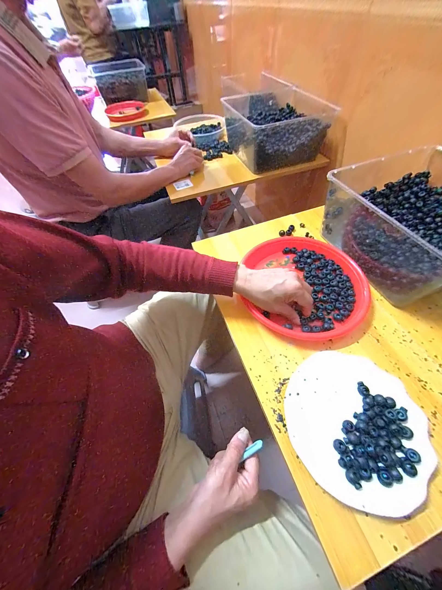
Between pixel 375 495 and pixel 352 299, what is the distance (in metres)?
0.296

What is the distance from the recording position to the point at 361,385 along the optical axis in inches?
12.82

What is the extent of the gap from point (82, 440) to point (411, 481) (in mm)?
449

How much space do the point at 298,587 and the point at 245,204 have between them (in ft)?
5.325

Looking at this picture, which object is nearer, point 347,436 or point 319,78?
point 347,436

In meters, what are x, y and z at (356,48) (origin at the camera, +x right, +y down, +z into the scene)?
(0.396, -0.719, 0.608)

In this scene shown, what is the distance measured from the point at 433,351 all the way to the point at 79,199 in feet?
3.011

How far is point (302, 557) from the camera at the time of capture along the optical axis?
28.2 centimetres

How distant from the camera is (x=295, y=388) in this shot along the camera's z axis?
1.056ft

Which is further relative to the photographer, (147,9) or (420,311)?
(147,9)

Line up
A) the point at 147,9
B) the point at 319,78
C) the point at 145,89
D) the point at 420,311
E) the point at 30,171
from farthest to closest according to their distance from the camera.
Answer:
1. the point at 147,9
2. the point at 145,89
3. the point at 319,78
4. the point at 30,171
5. the point at 420,311

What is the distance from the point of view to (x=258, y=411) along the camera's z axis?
0.744 meters

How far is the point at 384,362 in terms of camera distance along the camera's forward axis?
0.358m

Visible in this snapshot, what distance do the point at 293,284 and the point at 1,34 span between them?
0.704 m

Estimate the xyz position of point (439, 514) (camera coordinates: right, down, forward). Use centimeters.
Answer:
(26.5, 26.5, 25.2)

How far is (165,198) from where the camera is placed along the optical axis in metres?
0.774

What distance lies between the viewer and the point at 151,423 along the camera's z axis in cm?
35.8

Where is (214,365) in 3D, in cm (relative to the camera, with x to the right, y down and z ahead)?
(-2.6, 28.8, 85.4)

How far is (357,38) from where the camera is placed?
0.593 m

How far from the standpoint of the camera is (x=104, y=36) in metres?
1.468

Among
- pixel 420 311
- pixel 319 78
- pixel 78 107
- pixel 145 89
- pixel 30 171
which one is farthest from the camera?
pixel 145 89

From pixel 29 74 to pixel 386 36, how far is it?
2.766ft

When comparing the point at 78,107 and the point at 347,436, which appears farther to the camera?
the point at 78,107
